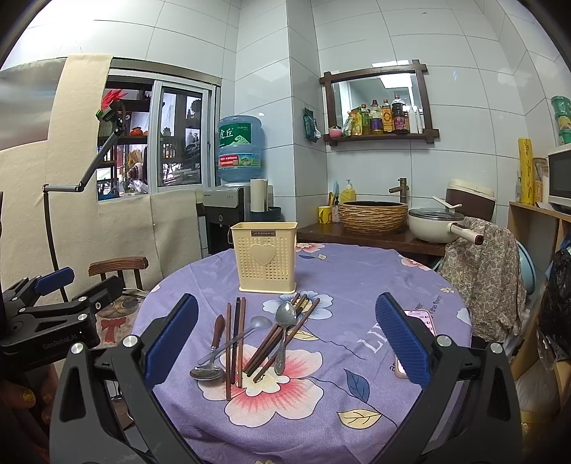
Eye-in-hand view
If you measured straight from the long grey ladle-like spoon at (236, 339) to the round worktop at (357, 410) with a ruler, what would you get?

21.6 centimeters

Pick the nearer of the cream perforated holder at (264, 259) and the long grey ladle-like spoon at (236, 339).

The long grey ladle-like spoon

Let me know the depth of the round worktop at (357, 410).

17.3 centimeters

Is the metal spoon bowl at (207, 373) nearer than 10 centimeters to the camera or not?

No

